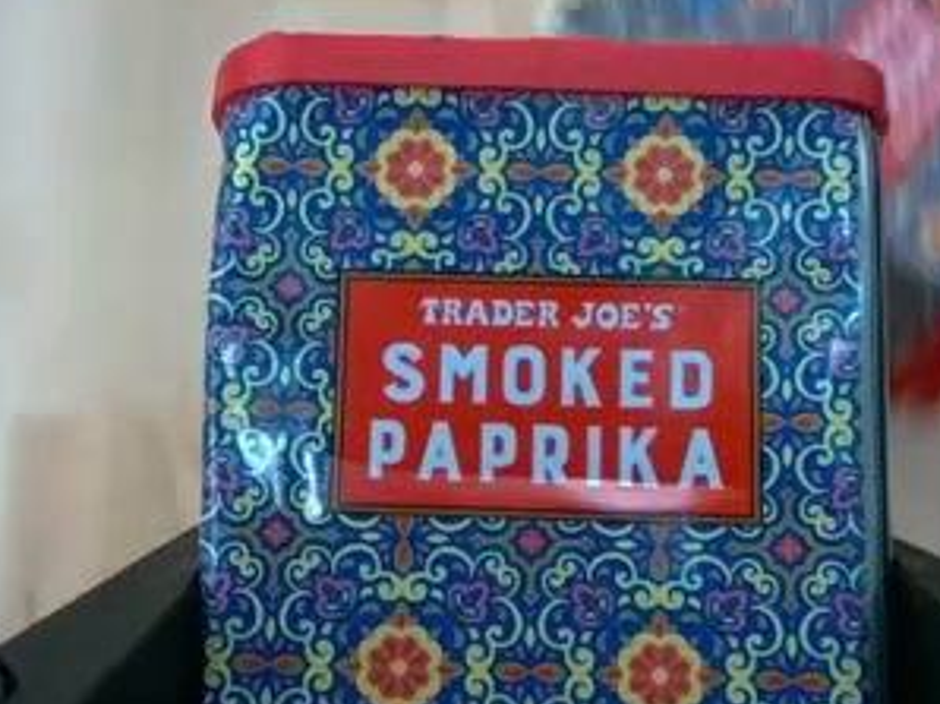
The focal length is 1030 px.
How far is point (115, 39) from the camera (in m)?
0.202
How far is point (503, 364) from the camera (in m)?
0.087
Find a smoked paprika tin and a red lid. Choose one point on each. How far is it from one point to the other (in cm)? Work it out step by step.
Smoked paprika tin: at (544, 535), depth ≈ 8.5 cm
Red lid: at (285, 58), depth ≈ 9.1 cm
Offset in the image plane ≈ 4.7 cm
Depth offset = 9.1 - 8.5 = 0.6 cm
Total distance = sqrt(offset in the image plane^2 + depth offset^2) = sqrt(4.7^2 + 0.6^2) = 4.7 cm
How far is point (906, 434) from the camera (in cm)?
18.3
